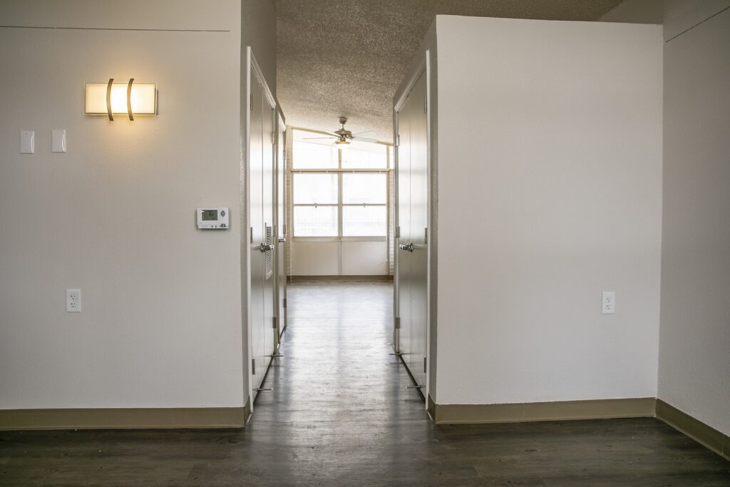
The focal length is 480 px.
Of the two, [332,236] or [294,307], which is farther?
[332,236]

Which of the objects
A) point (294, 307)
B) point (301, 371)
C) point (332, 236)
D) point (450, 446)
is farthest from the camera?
point (332, 236)

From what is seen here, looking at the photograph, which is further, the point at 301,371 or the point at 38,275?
the point at 301,371

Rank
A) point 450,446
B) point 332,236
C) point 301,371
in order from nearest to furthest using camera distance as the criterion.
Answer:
point 450,446, point 301,371, point 332,236

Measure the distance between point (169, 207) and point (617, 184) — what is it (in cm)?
248

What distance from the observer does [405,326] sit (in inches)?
149

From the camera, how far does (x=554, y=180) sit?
268 centimetres

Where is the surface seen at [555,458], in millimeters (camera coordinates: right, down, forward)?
(897, 1013, 2260)

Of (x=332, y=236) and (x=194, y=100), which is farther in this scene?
(x=332, y=236)

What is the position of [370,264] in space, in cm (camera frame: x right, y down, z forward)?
(11, 44, 988)

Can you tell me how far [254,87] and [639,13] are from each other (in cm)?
238

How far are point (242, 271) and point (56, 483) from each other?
1.23 m

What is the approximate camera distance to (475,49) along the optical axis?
2602 millimetres

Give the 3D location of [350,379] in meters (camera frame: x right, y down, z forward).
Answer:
(-0.11, 0.98, 3.46)

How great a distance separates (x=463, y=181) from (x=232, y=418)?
5.91 ft

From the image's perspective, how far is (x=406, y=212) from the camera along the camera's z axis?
3.66 metres

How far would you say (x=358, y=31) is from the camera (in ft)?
14.2

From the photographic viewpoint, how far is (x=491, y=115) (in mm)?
2627

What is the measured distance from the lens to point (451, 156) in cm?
261

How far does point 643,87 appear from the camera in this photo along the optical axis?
2.71 metres

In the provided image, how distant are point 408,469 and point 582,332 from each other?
50.8 inches

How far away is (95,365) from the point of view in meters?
2.58

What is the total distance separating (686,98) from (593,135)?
18.6 inches
